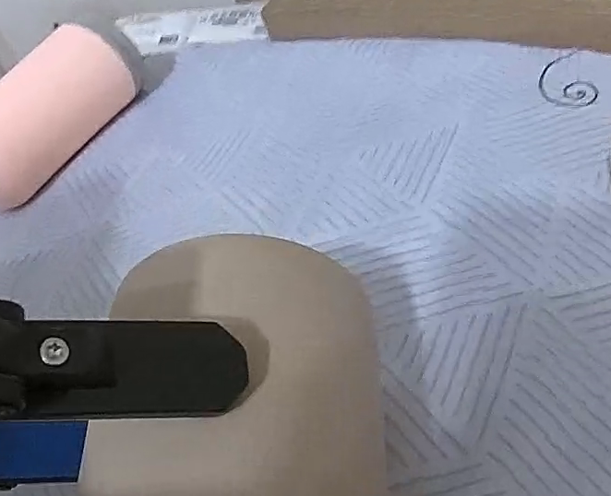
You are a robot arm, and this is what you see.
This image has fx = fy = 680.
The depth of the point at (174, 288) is 14.1 cm.
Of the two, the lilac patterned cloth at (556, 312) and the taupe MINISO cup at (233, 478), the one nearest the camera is the taupe MINISO cup.
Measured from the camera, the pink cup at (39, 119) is 33.7 cm away.
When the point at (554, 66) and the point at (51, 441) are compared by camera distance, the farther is the point at (554, 66).
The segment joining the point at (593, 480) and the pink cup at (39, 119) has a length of 30.2 cm.
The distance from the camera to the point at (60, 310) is 28.2 cm.
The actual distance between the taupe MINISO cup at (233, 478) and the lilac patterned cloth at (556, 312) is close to 14.2 cm.
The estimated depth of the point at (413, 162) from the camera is 28.6 cm.
